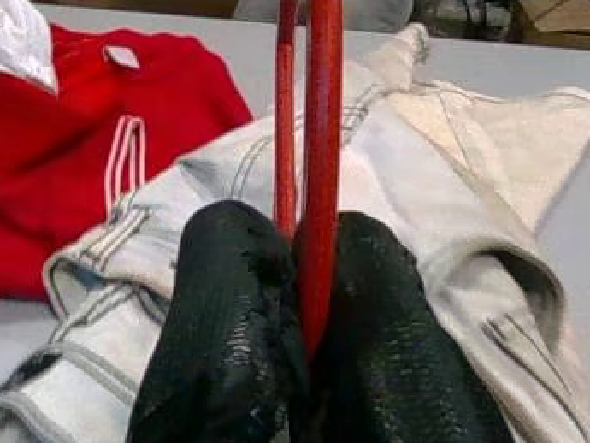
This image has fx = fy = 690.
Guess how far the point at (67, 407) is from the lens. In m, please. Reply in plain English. From where the picture was taken, the point at (67, 407) is about 0.23 m away.
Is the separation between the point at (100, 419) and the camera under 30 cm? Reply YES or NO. YES
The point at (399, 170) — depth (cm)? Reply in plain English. From the viewpoint of this photo, the point at (399, 170) is 35 cm away.
